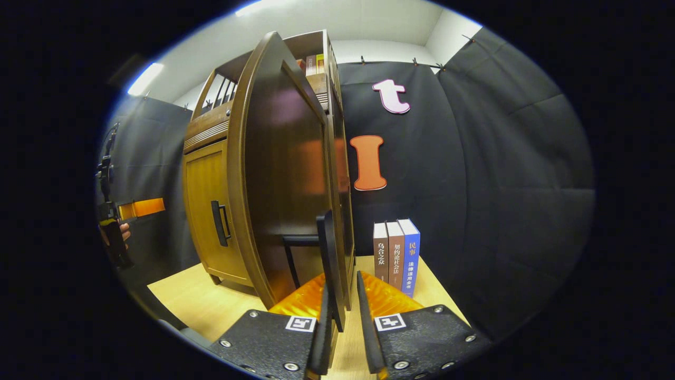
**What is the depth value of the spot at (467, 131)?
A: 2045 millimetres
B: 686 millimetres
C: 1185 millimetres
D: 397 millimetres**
B: 686 millimetres

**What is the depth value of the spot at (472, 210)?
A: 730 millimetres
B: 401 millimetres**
A: 730 millimetres

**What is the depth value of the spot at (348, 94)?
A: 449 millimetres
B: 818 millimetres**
B: 818 millimetres

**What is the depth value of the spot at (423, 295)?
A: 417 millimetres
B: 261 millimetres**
A: 417 millimetres

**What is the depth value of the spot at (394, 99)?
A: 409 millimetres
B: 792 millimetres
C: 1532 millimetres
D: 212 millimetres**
B: 792 millimetres

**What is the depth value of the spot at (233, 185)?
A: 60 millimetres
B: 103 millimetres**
B: 103 millimetres

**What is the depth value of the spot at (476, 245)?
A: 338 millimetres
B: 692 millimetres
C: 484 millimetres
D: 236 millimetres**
B: 692 millimetres

